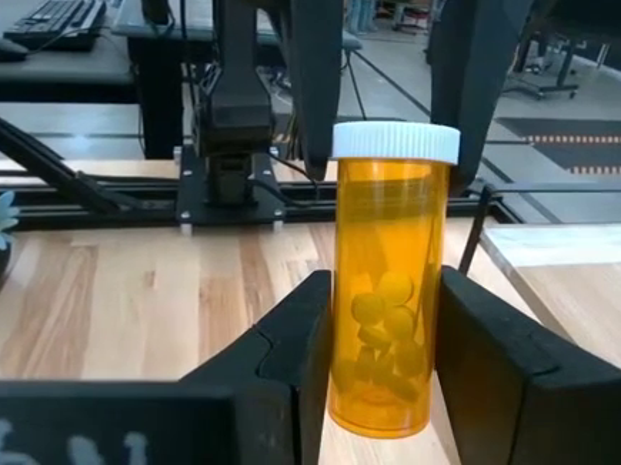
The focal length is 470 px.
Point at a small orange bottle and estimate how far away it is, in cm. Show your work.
Location: (394, 156)
Opposite edges: (390, 437), (397, 122)
Apparent size = sqrt((397 - 390)^2 + (437 - 122)^2) = 315 px
Real size: about 6.2 cm
Distance = focal length * real size / apparent size = 470 * 6.2 / 315 = 9.3 cm
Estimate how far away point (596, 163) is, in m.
3.058
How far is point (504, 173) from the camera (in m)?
2.796
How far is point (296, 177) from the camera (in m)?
0.682
